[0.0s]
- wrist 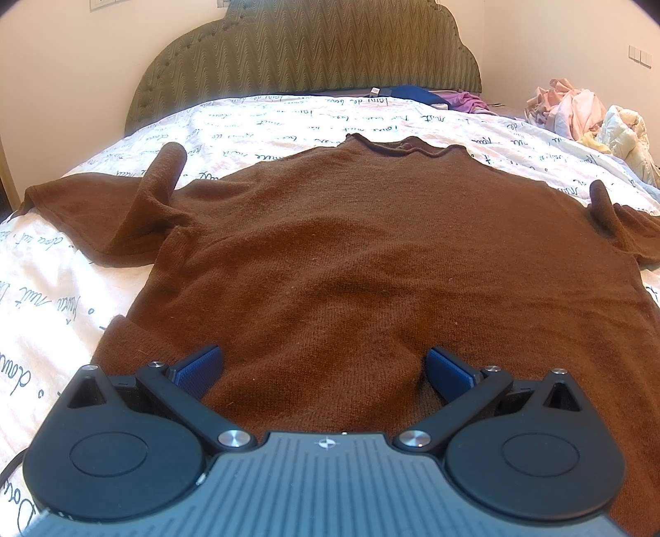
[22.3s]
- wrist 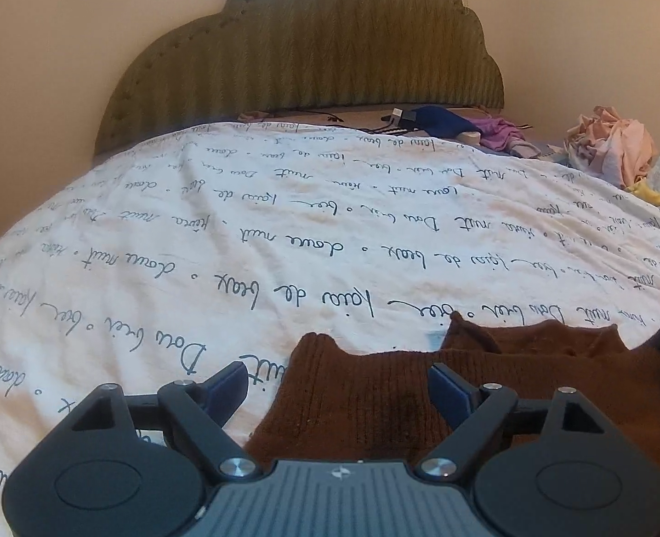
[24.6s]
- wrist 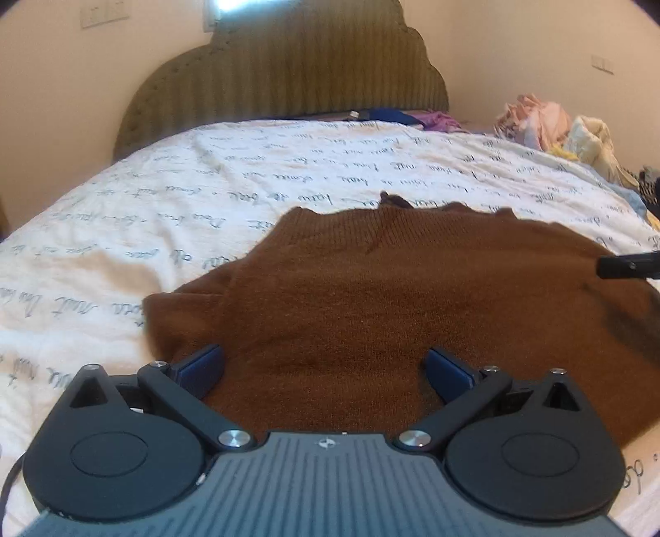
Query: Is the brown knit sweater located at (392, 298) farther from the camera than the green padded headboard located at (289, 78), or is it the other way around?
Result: The green padded headboard.
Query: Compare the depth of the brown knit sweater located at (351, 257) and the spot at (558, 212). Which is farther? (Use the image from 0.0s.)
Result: The spot at (558, 212).
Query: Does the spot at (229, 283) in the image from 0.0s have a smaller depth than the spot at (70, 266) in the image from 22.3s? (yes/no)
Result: Yes.
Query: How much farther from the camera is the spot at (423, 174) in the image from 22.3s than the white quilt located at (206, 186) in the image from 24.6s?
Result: 4 inches.
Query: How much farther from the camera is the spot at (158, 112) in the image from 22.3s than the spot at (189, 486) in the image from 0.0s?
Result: 27 inches.
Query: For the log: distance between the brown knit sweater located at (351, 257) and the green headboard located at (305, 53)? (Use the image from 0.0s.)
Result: ~43 inches.
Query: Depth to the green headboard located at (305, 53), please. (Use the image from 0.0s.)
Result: ~36 inches.
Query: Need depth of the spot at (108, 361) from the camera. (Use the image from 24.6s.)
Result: ~6 inches.
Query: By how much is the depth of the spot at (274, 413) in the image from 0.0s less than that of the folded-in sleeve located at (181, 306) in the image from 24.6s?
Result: 2 inches.
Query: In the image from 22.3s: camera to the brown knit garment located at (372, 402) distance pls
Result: ~6 inches.
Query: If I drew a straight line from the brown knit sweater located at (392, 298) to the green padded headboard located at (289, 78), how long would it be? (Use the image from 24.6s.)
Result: ~45 inches.
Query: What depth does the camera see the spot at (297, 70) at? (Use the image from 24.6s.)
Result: ~39 inches.
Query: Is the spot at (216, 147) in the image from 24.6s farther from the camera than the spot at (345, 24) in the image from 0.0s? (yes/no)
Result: No.
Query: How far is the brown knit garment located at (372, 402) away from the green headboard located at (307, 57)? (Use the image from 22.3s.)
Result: ~41 inches.
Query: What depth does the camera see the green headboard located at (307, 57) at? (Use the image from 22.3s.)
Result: ~36 inches.
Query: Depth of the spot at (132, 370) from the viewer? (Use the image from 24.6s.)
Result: ~6 inches.
